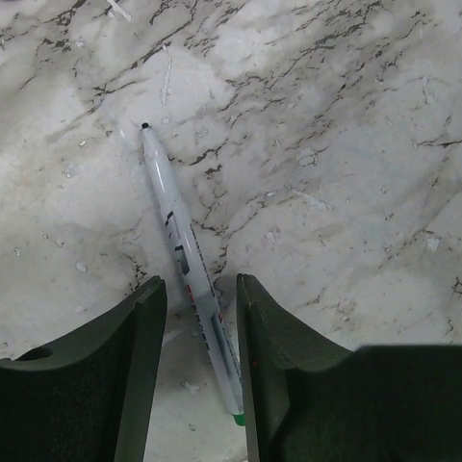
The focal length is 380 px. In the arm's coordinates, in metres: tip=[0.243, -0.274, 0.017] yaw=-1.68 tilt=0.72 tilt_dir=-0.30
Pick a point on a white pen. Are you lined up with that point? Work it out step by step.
White pen: pixel (174, 214)
Spot straight below the gripper: (199, 282)
Error right in the image ~ -0.009 m
Error up in the image ~ 0.027 m
Image right, in the arm's axes = (cos(yaw), sin(yaw)) = (cos(-1.68), sin(-1.68)) = (-0.109, -0.994)
Image up, in the arm's axes = (-sin(yaw), cos(yaw)) = (0.994, -0.109)
Move = error right * image right + error up * image up = -0.009 * (-0.109, -0.994) + 0.027 * (0.994, -0.109) = (0.028, 0.006) m
Goal = tip + move = (0.243, -0.274) + (0.028, 0.006) = (0.271, -0.268) m
Length of the move = sqrt(0.028**2 + 0.006**2) = 0.029 m
Lined up (within 0.02 m)? 0.029 >= 0.02, so no
